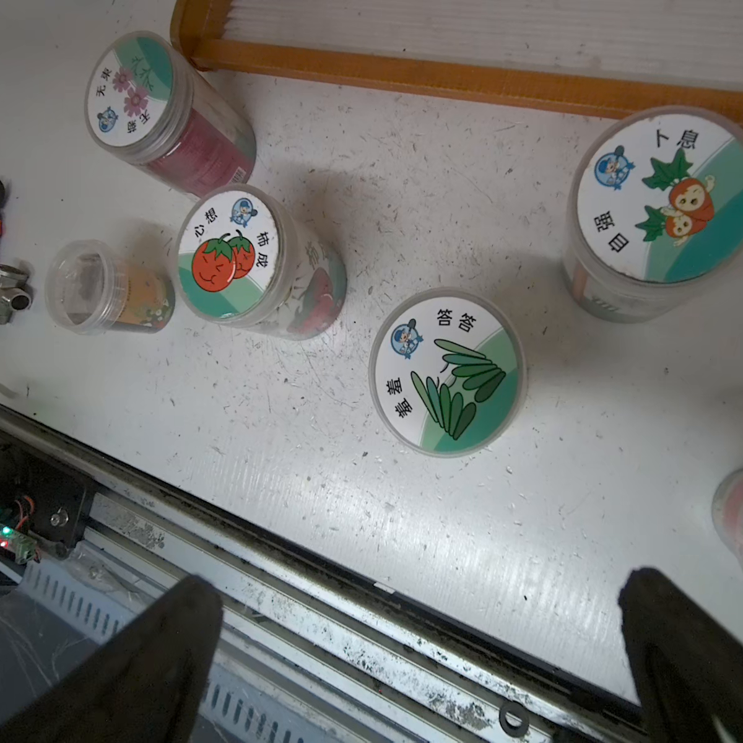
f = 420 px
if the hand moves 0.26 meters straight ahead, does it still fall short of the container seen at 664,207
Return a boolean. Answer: false
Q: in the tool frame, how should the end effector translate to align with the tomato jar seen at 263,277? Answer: 0.091 meters to the left and 0.020 meters up
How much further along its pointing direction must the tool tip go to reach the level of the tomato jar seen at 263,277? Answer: 0.182 meters
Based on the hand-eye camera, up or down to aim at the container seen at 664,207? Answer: up
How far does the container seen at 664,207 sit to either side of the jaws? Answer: 0.116 meters to the right
